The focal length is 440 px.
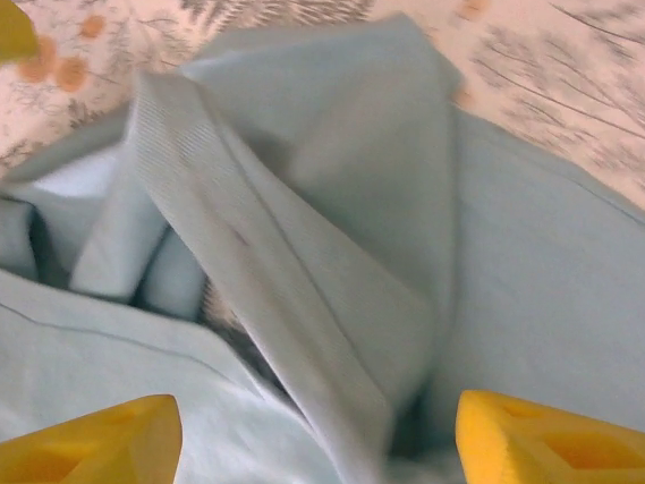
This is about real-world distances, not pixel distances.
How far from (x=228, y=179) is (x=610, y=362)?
20.3 centimetres

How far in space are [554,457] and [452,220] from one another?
0.185 meters

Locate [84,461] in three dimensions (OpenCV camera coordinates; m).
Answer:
(-0.036, 0.033, 0.065)

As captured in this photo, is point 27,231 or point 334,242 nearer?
point 334,242

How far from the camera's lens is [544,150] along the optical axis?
23.7cm

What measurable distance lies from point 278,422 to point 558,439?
8.35 inches

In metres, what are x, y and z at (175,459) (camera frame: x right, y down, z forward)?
(-0.031, 0.045, 0.091)

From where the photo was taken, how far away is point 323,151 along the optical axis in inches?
8.78

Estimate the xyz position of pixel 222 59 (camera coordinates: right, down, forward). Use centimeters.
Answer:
(-6.1, -11.1, 26.8)

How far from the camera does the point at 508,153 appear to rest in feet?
0.794

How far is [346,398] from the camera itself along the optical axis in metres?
0.180

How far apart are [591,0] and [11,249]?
1.210ft

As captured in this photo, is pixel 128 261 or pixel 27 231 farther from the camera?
pixel 27 231

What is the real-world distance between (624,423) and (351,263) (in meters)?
0.157

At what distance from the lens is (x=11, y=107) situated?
34.4cm

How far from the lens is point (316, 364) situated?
173 mm

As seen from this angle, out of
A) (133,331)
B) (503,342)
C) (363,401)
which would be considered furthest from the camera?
(133,331)

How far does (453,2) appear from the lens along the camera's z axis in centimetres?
25.9

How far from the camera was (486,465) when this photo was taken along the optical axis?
8.0cm

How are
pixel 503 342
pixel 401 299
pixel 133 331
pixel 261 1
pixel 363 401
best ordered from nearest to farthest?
pixel 363 401, pixel 401 299, pixel 503 342, pixel 133 331, pixel 261 1

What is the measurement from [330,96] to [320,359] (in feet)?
0.473

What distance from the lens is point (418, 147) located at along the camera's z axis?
228 millimetres

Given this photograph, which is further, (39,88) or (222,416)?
(39,88)
